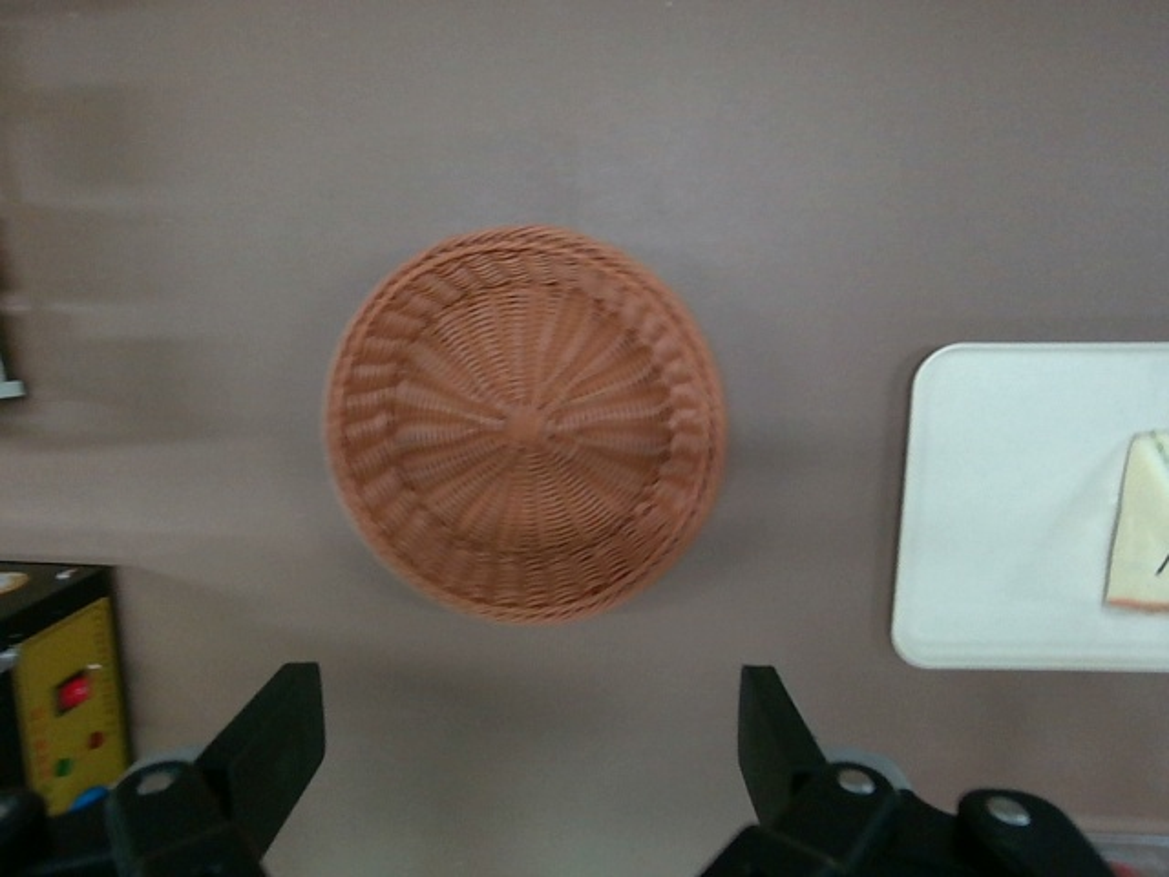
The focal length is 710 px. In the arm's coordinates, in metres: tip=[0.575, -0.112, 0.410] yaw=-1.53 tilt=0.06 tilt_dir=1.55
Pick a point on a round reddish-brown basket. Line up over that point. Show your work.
Round reddish-brown basket: at (525, 419)
Spot straight below the gripper: (600, 432)
Error right in the image ≈ -0.059 m
Error up in the image ≈ 0.010 m
Image right, in the arm's axes = (cos(yaw), sin(yaw)) = (cos(-1.53), sin(-1.53)) = (0.041, -0.999)
Image up, in the arm's axes = (-sin(yaw), cos(yaw)) = (0.999, 0.041)
Move = error right × image right + error up × image up = -0.059 × (0.041, -0.999) + 0.010 × (0.999, 0.041) = (0.008, 0.059) m
Target = tip + move = (0.575, -0.112) + (0.008, 0.059) = (0.583, -0.053) m
Length of the move = √(0.008² + 0.059²) = 0.060 m
Lined up to begin with (within 0.02 m)? 0.060 ≥ 0.02, so no
